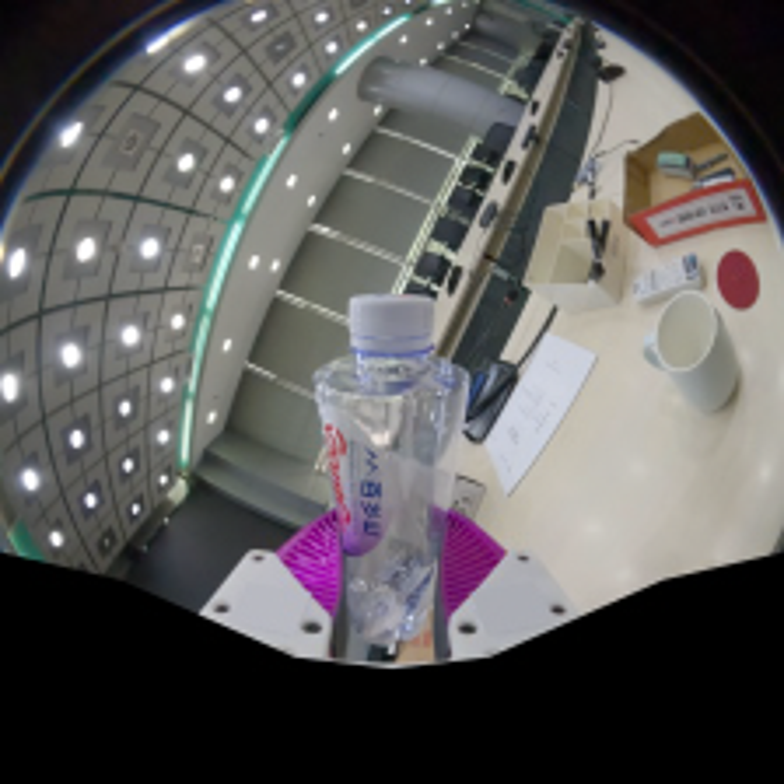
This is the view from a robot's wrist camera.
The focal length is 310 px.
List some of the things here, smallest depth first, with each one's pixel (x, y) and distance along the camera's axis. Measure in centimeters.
white paper sheet: [558, 369], 51.4 cm
black office chair: [446, 232], 444.1 cm
black office chair: [484, 155], 450.0 cm
black office chair: [460, 201], 457.3 cm
black office chair: [470, 176], 461.2 cm
black office chair: [432, 267], 472.2 cm

